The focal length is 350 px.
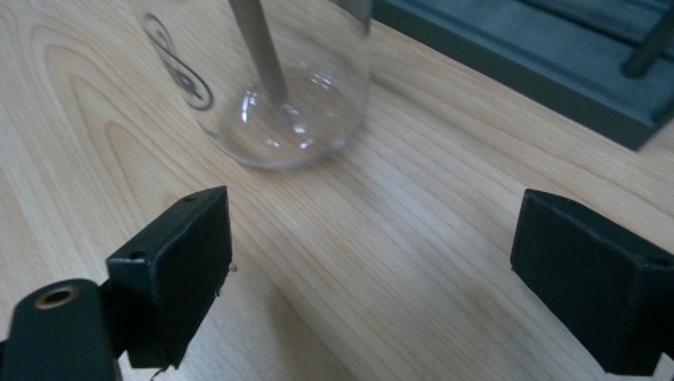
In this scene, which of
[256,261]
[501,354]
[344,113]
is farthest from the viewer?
[344,113]

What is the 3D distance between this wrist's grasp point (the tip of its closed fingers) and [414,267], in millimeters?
27

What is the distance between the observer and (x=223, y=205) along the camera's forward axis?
0.09m

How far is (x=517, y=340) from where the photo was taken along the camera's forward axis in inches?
4.15

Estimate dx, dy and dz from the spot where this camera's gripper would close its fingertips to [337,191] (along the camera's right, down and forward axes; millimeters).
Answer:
(-8, -8, 26)

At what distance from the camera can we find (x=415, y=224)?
12.8cm

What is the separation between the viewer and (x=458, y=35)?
0.17 m

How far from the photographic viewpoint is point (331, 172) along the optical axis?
0.14m

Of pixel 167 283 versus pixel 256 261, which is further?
pixel 256 261

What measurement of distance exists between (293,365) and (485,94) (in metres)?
0.14

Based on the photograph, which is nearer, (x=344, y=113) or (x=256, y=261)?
(x=256, y=261)

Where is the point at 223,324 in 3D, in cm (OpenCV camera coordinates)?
(-3.7, 4.4, 11.4)

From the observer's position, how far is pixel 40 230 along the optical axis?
0.14 m

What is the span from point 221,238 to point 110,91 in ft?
0.48

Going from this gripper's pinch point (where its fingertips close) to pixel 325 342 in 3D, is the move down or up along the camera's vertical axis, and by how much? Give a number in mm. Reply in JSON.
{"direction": "down", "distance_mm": 40}

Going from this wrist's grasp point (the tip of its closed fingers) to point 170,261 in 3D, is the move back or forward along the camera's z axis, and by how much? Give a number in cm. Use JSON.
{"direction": "back", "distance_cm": 4.7}

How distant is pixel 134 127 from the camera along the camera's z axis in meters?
0.17

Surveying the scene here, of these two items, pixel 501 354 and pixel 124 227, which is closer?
pixel 501 354

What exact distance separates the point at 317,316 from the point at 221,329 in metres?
0.03

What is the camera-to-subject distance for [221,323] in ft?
0.37

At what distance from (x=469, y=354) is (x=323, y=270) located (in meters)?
0.05

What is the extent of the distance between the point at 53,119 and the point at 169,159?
74mm

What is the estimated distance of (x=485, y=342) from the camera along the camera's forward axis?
106mm

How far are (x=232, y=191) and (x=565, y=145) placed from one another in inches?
5.47

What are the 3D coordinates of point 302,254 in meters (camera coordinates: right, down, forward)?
(-0.012, 0.023, 0.125)

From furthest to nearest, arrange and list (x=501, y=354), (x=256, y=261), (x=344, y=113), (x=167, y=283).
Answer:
(x=344, y=113), (x=256, y=261), (x=501, y=354), (x=167, y=283)

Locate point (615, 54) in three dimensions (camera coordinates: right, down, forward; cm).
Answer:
(11.5, -5.6, 14.0)
